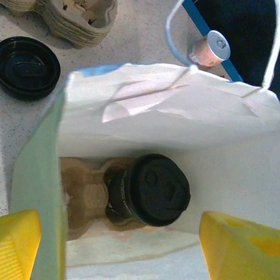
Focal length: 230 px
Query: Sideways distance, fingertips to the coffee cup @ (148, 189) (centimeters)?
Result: Right 3.4 centimeters
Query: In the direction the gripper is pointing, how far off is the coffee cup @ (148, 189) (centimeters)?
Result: 14.1 centimeters
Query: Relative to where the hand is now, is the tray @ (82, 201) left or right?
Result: Left
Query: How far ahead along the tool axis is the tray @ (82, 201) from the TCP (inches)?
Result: 6.1 inches
